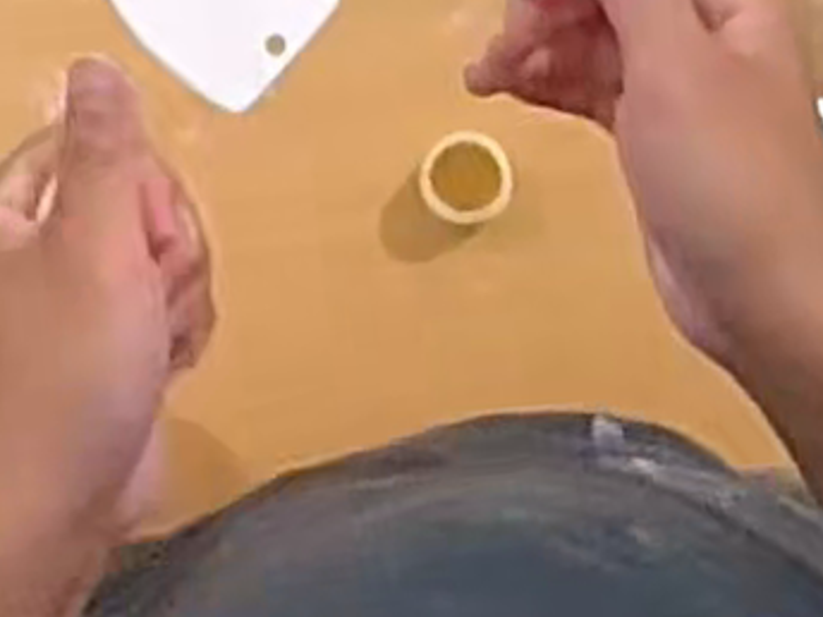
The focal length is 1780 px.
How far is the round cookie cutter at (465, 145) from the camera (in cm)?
78.0
